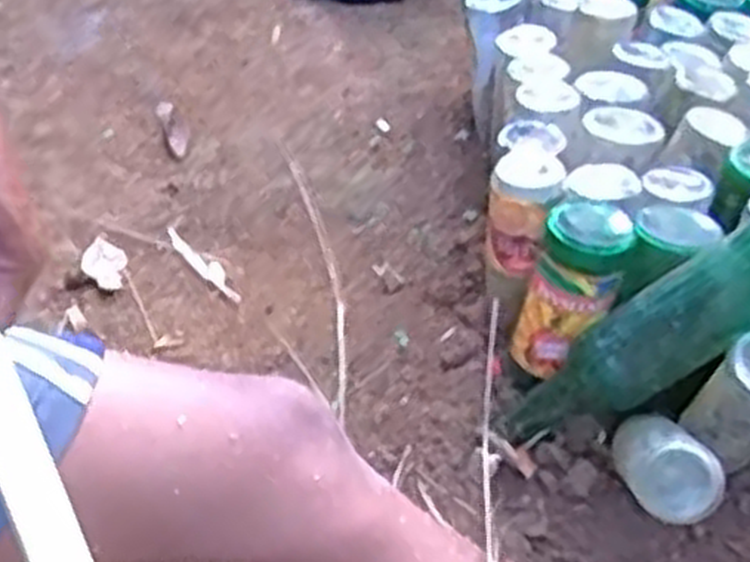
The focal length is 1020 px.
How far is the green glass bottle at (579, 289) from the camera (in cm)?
85.2
